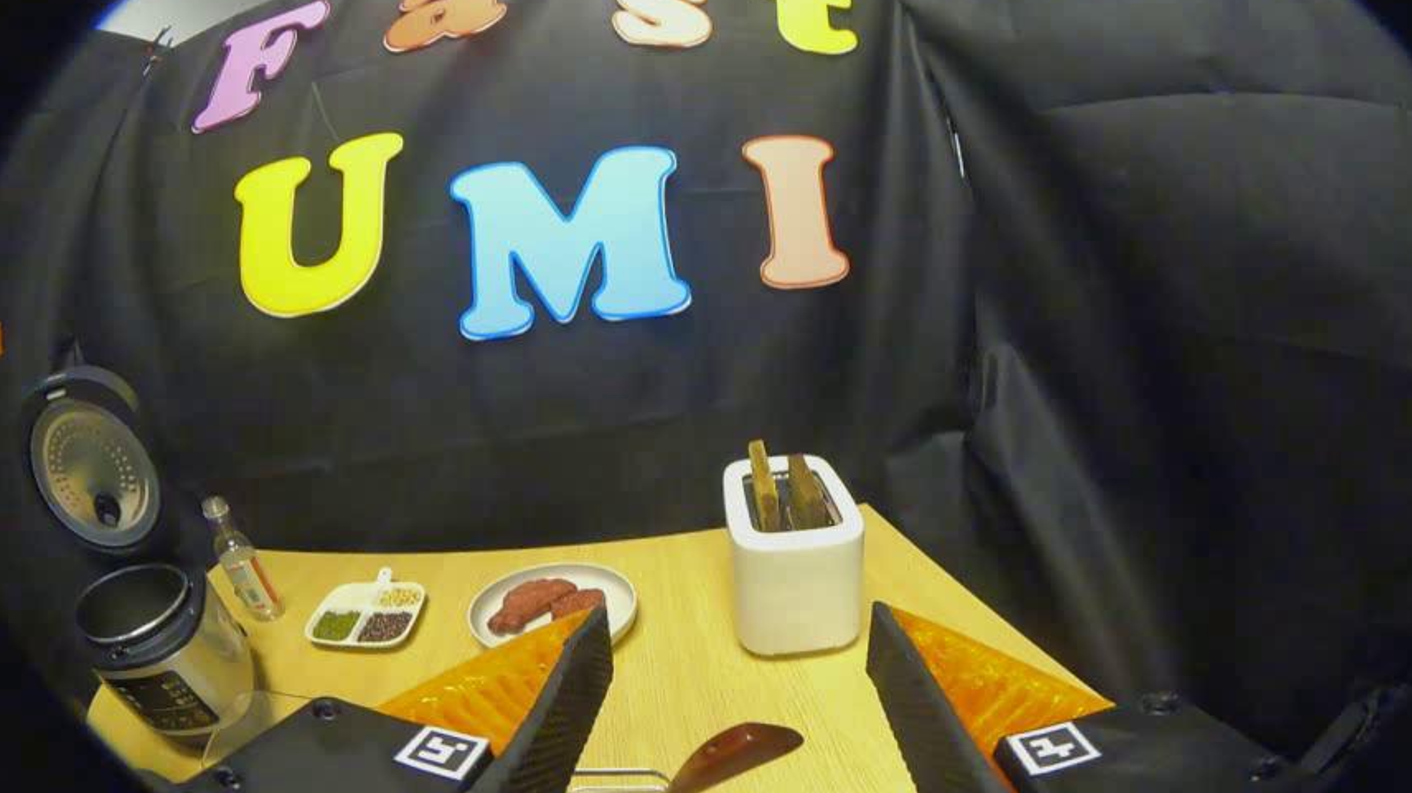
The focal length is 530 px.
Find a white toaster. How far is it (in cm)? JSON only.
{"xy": [795, 584], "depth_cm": 40.8}
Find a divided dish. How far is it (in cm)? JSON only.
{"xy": [365, 612], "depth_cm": 47.0}
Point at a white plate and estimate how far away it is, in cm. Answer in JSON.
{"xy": [619, 600], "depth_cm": 53.8}
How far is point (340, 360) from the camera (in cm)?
68.5
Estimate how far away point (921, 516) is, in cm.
99.6
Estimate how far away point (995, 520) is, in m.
0.917
